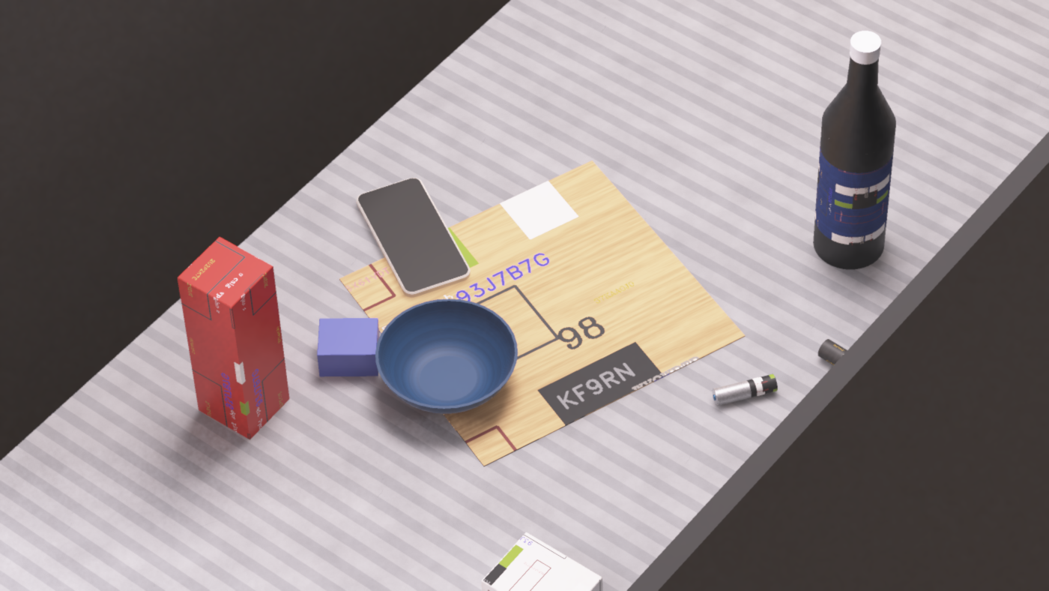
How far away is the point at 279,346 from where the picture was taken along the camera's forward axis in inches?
124.78

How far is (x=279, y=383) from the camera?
3204 mm

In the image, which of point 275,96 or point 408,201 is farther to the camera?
point 275,96

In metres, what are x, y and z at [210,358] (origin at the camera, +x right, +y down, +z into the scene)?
(-0.314, 0.063, 3.144)

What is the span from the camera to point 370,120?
3.95 meters

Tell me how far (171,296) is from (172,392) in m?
0.52

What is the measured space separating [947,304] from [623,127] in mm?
788

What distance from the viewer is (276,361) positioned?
317.8 centimetres

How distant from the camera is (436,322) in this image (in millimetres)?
3270

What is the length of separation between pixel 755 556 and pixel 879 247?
0.74 meters

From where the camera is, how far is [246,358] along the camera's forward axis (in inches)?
122.94

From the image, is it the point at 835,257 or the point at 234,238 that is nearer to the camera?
the point at 835,257

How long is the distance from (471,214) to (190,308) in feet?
1.37

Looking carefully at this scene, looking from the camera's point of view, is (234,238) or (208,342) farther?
(234,238)

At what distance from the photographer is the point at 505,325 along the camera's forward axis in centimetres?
323.8

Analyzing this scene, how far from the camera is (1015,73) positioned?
352.4 cm

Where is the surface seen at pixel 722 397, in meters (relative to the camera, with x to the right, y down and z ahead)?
(0.202, 0.104, 3.211)
